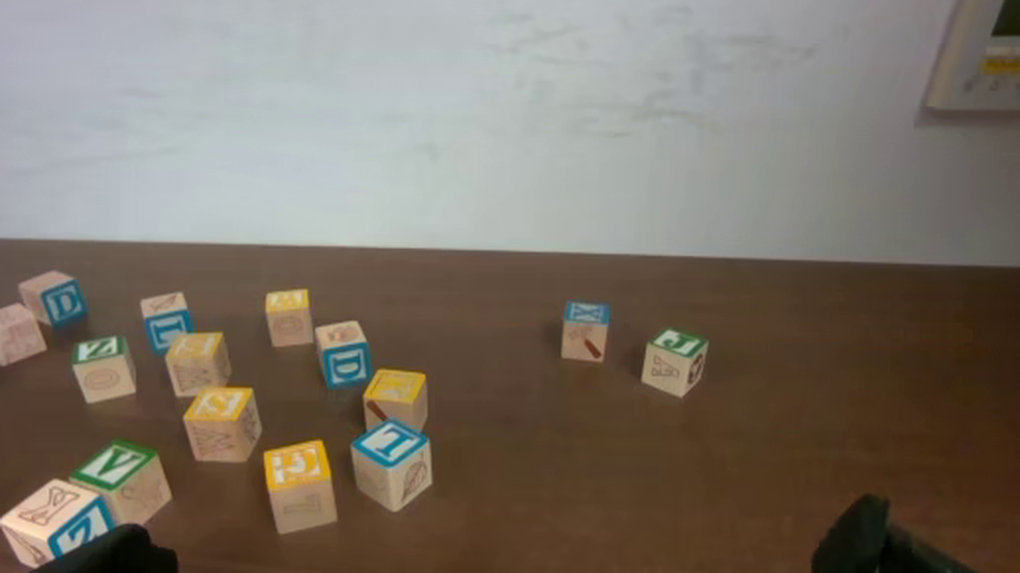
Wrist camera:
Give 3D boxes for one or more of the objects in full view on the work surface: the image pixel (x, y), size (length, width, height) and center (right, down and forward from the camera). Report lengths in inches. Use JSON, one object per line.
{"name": "wooden alphabet block", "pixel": [298, 477], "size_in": [1.2, 1.1, 1.2], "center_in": [-4.2, 4.1, 12.4]}
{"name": "wooden alphabet block", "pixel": [392, 465], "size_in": [1.3, 1.2, 1.2], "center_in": [-2.4, 3.8, 13.1]}

